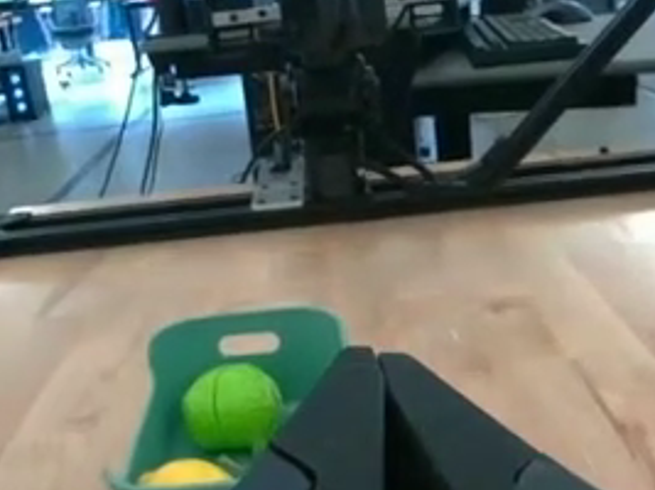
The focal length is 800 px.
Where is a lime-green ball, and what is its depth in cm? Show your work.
Location: (234, 405)
Endpoints: (182, 406), (280, 406)
Size in pixels = 280 − 182 = 98 px
Real size ≈ 4.9 cm
Distance from the camera = focal length × real size ÷ size in pixels = 800 × 4.9 ÷ 98 = 40.0 cm
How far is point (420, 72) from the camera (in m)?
1.13
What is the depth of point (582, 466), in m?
0.38
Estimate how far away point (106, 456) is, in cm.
42.8
